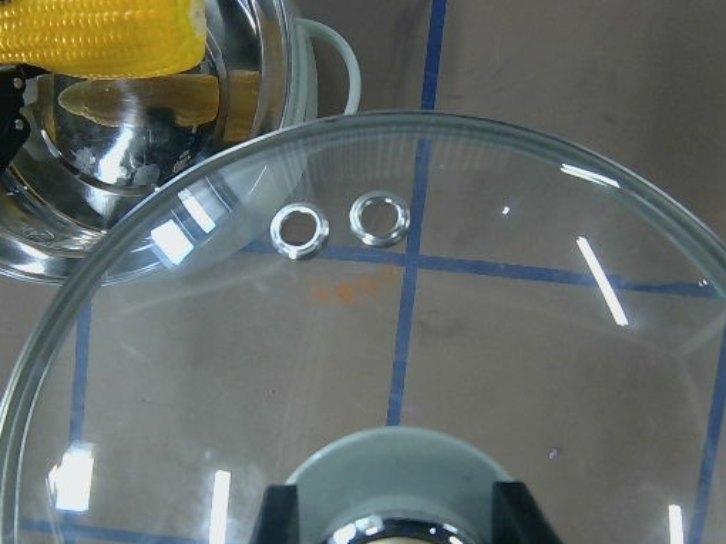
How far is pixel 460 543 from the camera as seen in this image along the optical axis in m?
0.134

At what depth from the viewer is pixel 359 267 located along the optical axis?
1.529 ft

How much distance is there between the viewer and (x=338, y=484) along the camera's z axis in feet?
0.499

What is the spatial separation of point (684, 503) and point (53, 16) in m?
0.476

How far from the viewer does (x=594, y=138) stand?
1.554 ft

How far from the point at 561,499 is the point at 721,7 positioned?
0.361m

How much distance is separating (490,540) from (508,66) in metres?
0.389

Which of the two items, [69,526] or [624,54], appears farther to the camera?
[624,54]

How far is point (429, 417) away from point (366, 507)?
341 mm

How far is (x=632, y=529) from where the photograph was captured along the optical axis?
0.436 meters

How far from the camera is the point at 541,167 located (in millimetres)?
215

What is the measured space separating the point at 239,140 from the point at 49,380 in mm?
246

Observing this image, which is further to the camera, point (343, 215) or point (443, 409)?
point (443, 409)

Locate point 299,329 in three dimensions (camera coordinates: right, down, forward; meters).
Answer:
(-0.044, 0.040, 0.458)

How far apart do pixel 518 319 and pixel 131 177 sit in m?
0.284

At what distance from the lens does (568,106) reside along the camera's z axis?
0.472m

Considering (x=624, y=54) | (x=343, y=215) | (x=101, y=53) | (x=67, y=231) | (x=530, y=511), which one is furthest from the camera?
(x=624, y=54)

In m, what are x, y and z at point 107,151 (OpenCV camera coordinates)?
(-0.171, -0.081, 0.437)

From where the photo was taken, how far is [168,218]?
0.732 ft

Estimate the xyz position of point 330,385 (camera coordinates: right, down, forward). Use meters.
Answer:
(-0.023, 0.080, 0.464)

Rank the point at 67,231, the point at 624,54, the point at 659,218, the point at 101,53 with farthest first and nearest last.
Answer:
the point at 624,54, the point at 67,231, the point at 101,53, the point at 659,218

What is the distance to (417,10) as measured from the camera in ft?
1.531

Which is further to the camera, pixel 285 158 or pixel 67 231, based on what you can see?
pixel 67 231
